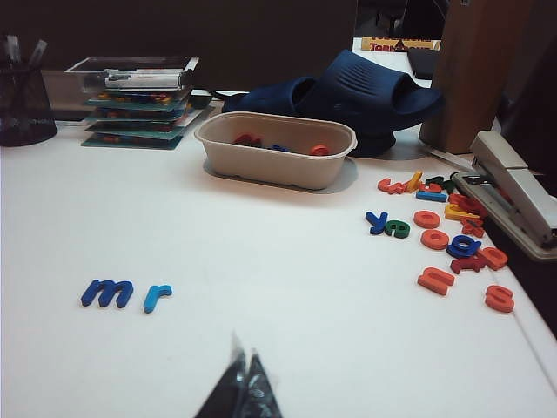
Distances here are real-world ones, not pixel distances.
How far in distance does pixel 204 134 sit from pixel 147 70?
0.21 meters

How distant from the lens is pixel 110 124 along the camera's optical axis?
56.0 centimetres

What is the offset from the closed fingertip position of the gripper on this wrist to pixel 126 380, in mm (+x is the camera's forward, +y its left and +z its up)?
(149, 87, -69)

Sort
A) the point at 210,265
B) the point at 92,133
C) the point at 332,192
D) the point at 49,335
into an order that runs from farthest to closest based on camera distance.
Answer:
the point at 92,133, the point at 332,192, the point at 210,265, the point at 49,335

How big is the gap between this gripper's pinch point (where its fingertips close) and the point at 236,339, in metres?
0.19

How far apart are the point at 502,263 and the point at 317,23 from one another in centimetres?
46.0

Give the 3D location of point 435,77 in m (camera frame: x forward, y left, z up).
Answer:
(0.533, -0.204, 0.174)

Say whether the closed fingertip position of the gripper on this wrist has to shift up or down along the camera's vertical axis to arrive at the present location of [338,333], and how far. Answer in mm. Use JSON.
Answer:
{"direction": "down", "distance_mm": 51}

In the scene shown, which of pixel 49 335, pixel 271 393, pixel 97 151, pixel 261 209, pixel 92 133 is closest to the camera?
pixel 271 393

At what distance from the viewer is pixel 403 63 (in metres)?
0.98

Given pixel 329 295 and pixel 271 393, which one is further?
pixel 329 295

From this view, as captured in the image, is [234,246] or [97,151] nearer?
[234,246]

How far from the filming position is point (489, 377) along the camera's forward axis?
25.2cm

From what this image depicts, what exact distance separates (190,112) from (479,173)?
41.8 centimetres

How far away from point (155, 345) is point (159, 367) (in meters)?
0.02

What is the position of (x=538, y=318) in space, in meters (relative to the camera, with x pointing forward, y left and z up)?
(0.295, -0.189, -0.082)

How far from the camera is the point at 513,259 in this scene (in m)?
0.35

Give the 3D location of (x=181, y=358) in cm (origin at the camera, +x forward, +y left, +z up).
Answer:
(25.9, 6.7, -9.8)

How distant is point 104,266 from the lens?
0.33m

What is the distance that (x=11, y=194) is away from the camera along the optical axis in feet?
1.42

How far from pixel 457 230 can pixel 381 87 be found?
20.3 cm

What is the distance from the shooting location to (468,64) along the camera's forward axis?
47.5 cm

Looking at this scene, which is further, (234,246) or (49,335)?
(234,246)

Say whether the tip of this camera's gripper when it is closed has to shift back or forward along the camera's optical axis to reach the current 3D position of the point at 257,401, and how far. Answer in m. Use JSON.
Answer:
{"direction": "back", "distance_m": 0.017}

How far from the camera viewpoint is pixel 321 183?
44.2 cm

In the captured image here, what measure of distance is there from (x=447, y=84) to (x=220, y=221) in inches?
13.47

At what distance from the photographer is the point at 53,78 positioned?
0.69m
